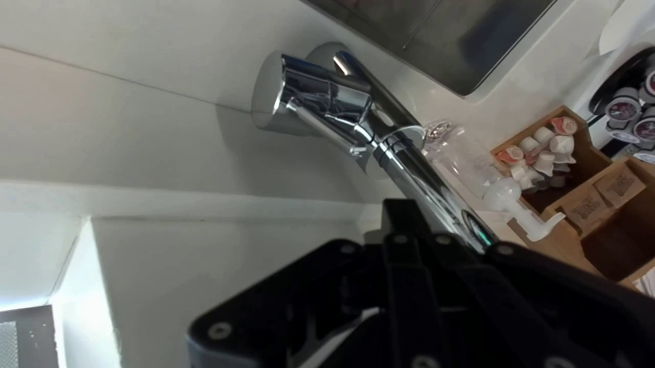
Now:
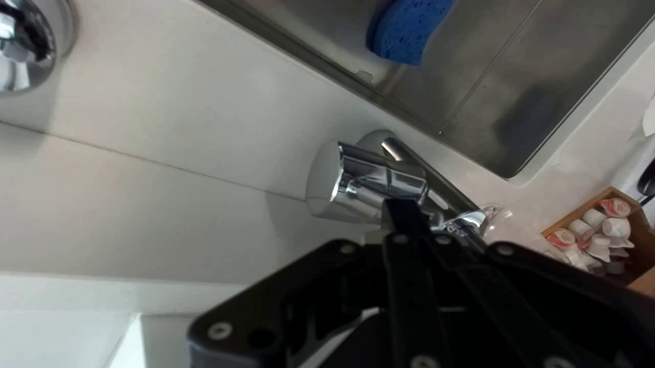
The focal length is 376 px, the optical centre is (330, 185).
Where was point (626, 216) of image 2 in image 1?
[572, 134]
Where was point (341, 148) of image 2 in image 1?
[283, 61]
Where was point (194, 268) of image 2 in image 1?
[139, 176]
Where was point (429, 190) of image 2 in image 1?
[372, 104]
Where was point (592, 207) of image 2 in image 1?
[543, 125]
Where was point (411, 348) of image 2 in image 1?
on the gripper
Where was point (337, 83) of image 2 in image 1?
out of view
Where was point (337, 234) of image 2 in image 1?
[289, 148]
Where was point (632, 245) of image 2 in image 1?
[574, 161]
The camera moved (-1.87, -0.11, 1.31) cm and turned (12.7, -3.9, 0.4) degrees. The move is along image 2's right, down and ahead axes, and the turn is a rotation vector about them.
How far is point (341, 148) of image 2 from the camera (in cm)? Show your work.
Match in image 1: (283, 61)
Lens distortion: small
With the camera's turn undone = (283, 61) rotated by (-12.7, 3.9, -0.4) degrees = (310, 149)
Disparity in x = 310 - 341 = -31 px
Pixels from centre = 310 - 330 = -20 px
Depth = (focal length * move right - pixels from centre * move ahead) / disparity = (376 * (-1.87) - (-20) * 1.31) / (-31) = (-703.12 - (-26.2)) / (-31) = -676.92 / (-31) = 21.8 cm
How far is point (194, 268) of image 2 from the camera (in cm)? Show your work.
Match in image 1: (139, 176)
Lens distortion: small
With the camera's turn undone = (139, 176) rotated by (-12.7, 3.9, -0.4) degrees = (167, 261)
Disparity in x = 167 - 194 = -27 px
Pixels from centre = 167 - 330 = -163 px
Depth = (focal length * move right - pixels from centre * move ahead) / disparity = (376 * (-1.87) - (-163) * 1.31) / (-27) = (-703.12 - (-213.53)) / (-27) = -489.59 / (-27) = 18.1 cm
